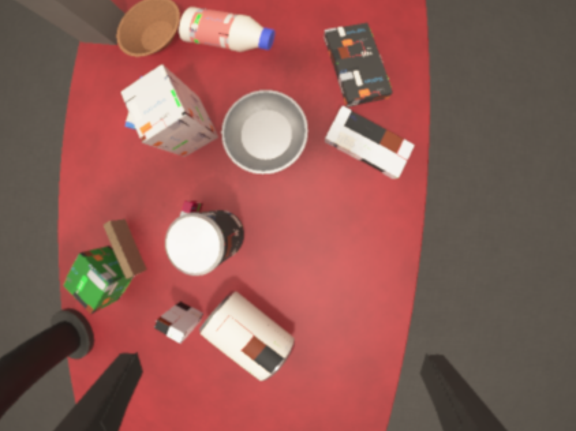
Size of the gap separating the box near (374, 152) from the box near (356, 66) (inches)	0.4 in
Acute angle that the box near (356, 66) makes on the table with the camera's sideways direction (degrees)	75°
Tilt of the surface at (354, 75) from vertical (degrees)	90°
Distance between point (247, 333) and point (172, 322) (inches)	3.8 in
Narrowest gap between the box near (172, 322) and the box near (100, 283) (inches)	3.2 in
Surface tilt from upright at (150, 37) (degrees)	89°
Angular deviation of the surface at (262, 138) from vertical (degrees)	90°
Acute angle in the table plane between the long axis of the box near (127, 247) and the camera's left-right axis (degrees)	66°
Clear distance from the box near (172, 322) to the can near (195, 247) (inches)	3.3 in
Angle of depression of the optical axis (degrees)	86°
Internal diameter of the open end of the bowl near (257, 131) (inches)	4.1 in
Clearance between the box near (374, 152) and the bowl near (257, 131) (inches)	0.9 in
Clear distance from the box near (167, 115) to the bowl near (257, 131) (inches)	0.5 in
